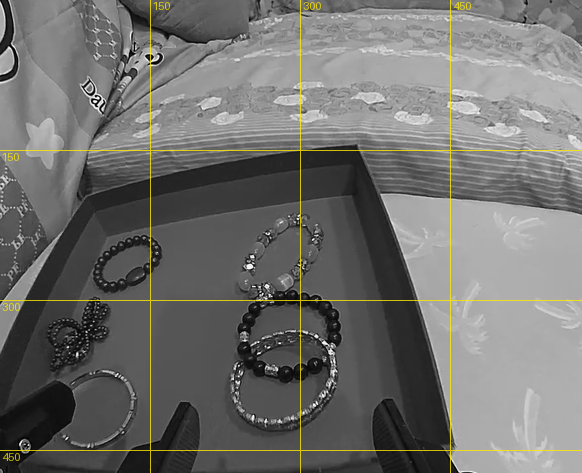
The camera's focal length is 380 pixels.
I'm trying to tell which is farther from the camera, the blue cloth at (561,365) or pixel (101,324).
pixel (101,324)

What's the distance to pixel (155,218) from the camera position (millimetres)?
330 mm

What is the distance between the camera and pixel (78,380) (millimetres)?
210 mm

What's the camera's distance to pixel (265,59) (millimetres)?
618 mm

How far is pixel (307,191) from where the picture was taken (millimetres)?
321 mm

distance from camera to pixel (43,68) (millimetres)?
375 mm

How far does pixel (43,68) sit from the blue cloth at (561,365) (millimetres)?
581 mm

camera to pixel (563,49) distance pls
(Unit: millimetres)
661 mm

